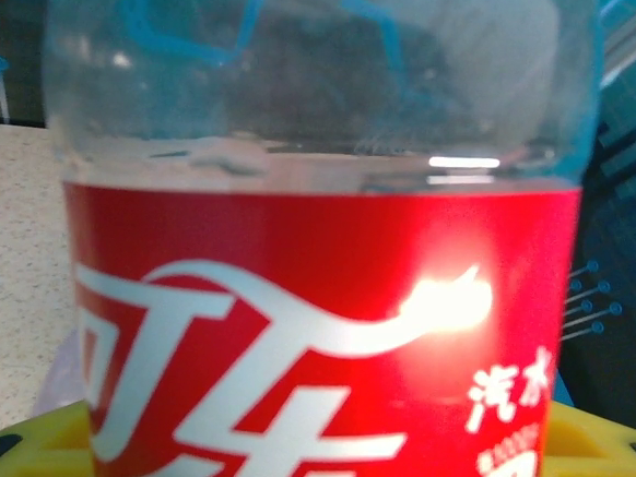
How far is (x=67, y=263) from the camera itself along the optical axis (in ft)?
1.486

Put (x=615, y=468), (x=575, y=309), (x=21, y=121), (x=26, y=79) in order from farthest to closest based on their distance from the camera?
(x=575, y=309) → (x=21, y=121) → (x=26, y=79) → (x=615, y=468)

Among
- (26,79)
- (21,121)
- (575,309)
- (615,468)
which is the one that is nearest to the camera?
(615,468)

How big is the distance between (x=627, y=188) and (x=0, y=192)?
2.751ft

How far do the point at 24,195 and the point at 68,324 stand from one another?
0.157 m

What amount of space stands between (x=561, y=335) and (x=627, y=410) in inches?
5.49

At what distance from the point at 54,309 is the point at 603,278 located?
765 mm

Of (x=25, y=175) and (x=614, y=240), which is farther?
(x=614, y=240)

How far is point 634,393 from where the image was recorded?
2.099ft

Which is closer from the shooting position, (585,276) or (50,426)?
(50,426)

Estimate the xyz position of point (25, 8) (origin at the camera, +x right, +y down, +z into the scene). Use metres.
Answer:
(-0.273, -0.215, 0.391)

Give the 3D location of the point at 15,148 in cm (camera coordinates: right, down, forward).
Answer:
(-34.9, -10.3, 48.3)

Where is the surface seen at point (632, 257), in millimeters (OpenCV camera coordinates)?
(477, 28, 641)

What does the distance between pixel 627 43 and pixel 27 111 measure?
82.1cm

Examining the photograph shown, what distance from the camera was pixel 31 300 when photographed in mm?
421

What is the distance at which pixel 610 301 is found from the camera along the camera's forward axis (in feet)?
2.185

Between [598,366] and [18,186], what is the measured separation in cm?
85.7

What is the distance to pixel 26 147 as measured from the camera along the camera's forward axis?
0.490 m

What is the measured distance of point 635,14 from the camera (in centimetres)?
60.4

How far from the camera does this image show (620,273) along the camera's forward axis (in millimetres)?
655

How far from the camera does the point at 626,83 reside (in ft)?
2.104

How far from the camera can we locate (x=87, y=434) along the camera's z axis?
64 mm

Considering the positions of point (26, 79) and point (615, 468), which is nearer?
point (615, 468)
